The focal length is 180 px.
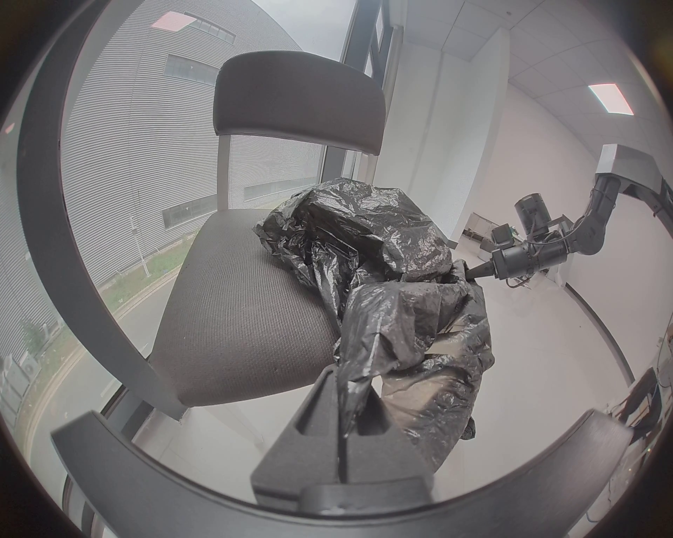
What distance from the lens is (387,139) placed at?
8.000ft

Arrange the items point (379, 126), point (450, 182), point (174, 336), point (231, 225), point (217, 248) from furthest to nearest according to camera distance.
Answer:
point (450, 182)
point (379, 126)
point (231, 225)
point (217, 248)
point (174, 336)

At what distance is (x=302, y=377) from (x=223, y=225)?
27.7cm

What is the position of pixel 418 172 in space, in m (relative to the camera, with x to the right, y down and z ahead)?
(1.353, -1.608, 2.624)

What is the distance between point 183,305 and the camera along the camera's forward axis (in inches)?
4.89

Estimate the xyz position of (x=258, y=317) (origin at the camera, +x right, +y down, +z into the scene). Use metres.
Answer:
(-0.062, 0.038, 0.135)

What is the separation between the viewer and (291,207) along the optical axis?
15.5 centimetres

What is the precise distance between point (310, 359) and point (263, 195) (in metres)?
0.801

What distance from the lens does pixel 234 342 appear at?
4.43 inches

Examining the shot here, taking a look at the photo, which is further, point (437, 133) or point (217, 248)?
point (437, 133)

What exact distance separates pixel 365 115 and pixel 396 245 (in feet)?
1.356

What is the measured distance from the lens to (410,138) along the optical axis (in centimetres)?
238.0

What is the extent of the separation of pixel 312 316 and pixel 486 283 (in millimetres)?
1832

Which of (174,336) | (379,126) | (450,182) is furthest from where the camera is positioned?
(450,182)

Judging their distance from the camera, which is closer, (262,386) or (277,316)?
(262,386)

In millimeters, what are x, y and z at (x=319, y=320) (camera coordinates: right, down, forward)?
(-14, 41, 146)

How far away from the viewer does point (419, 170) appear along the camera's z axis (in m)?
2.607

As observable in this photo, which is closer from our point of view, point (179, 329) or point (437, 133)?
point (179, 329)

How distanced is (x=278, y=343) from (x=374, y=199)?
150mm

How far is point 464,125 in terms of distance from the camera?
1.763 m

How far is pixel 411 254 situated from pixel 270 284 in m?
0.130

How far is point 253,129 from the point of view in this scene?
28.4cm

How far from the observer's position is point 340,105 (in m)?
0.314
